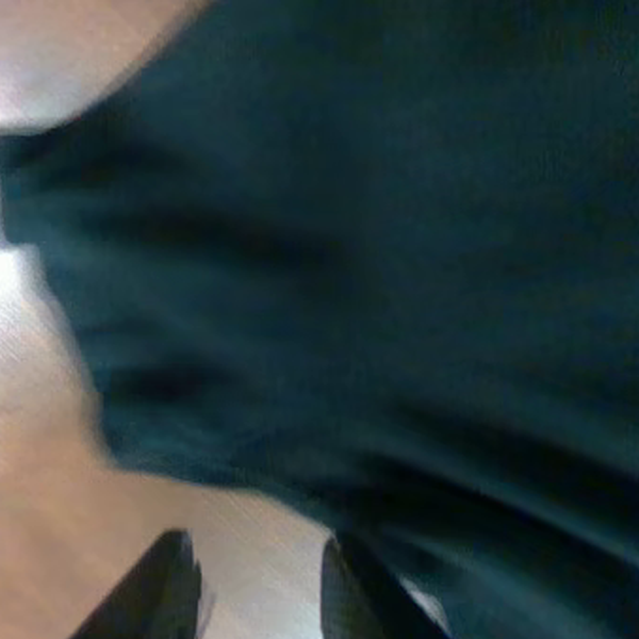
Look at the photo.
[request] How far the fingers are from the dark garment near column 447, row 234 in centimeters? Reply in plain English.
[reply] 10.7 centimeters.
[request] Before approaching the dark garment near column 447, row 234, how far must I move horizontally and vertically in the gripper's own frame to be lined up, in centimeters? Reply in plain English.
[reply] Shift 5.1 centimeters to the right and 2.8 centimeters up.
